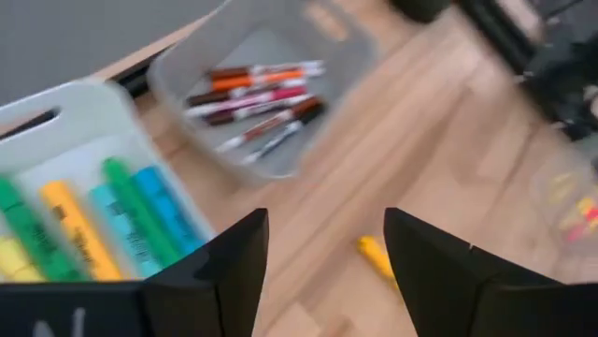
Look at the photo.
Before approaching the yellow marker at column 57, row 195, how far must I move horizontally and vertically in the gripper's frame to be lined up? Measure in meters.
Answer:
left by 0.201 m and down by 0.042 m
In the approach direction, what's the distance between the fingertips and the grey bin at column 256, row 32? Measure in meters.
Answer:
0.291 m
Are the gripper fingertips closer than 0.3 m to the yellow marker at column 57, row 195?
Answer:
yes
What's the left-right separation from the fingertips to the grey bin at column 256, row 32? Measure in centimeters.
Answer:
left by 6.4 cm
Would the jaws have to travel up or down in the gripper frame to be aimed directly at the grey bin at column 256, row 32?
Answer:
up
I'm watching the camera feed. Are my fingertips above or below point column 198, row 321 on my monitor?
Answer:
above
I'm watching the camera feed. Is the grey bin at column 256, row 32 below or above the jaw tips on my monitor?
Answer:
above
